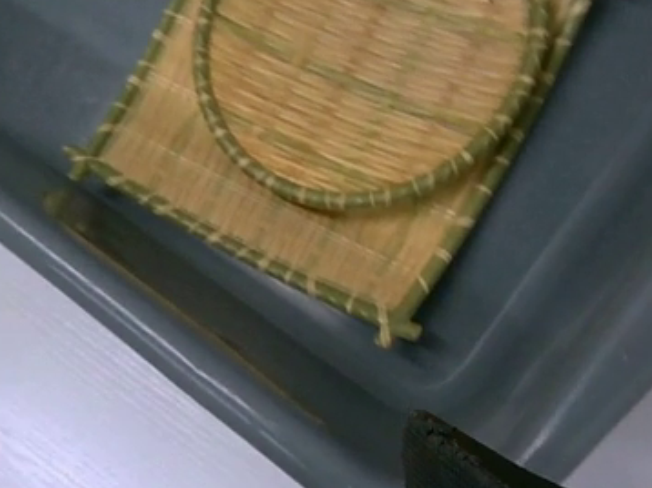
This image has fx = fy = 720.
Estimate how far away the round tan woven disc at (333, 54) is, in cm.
37.2
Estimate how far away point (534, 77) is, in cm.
34.2
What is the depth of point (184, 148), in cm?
41.3
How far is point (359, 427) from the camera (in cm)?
28.6
